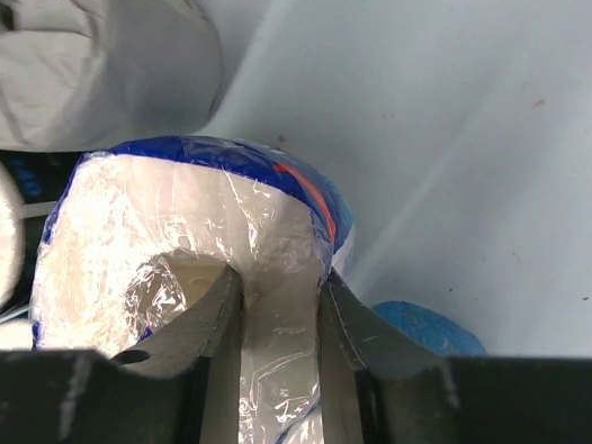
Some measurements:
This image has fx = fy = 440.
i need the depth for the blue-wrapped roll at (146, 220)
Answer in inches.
5.5in
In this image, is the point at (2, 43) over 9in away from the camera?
No
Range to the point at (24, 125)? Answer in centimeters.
15.9cm
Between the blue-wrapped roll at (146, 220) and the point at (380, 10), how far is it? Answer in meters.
0.171m
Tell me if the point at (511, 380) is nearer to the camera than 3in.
Yes
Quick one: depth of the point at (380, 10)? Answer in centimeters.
23.2cm
